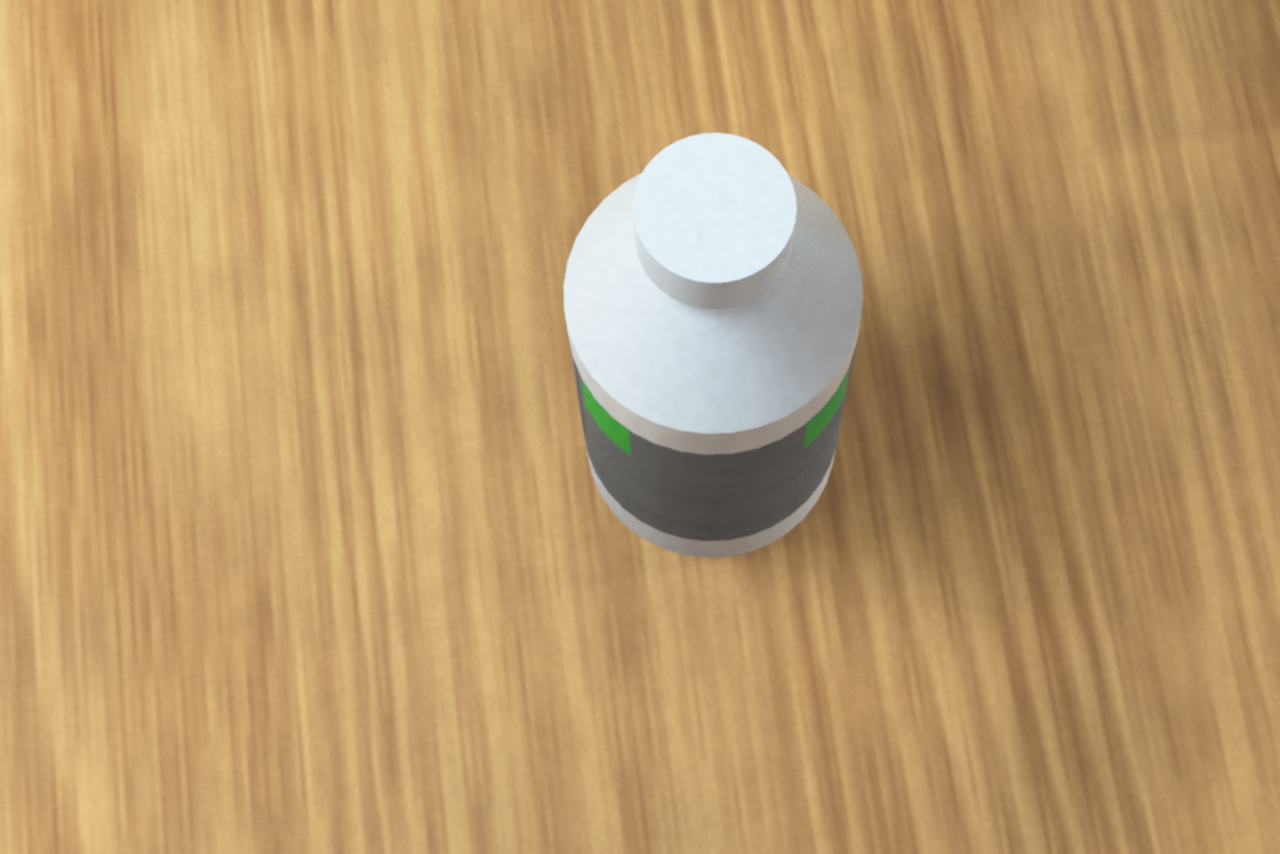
Relative to the camera, the spot at pixel (x=746, y=473) sits at a depth of 45 centimetres.
Of the two, the spot at pixel (x=2, y=179) and the bottle at (x=712, y=346), the farther is the spot at pixel (x=2, y=179).
The actual distance between the spot at pixel (x=731, y=296) and the spot at pixel (x=746, y=473) is close to 6 centimetres.
The depth of the spot at pixel (x=738, y=521) is 49 centimetres.
Looking through the camera, the spot at pixel (x=1094, y=65) is about 55 centimetres away.
The spot at pixel (x=720, y=279) appears at a camera distance of 39 centimetres.
Seen from the camera, the spot at pixel (x=848, y=317) lies at a depth of 43 centimetres.
distance from the spot at pixel (x=2, y=179) to the bottle at (x=712, y=346) is roughly 23 centimetres
